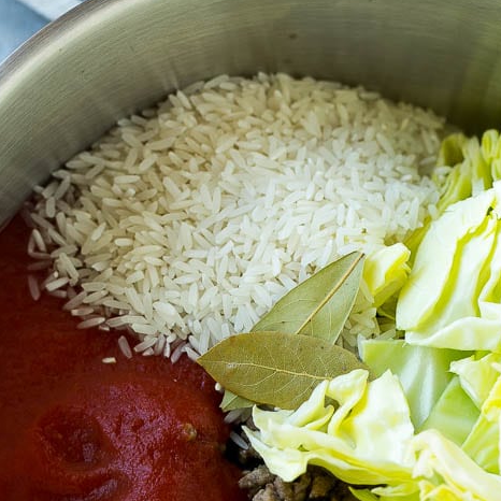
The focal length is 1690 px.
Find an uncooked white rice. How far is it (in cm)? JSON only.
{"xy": [229, 206], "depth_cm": 61.2}
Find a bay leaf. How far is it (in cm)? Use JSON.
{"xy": [275, 364], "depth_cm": 57.5}
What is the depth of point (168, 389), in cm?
57.5
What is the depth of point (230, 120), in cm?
62.9
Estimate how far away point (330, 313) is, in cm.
58.7
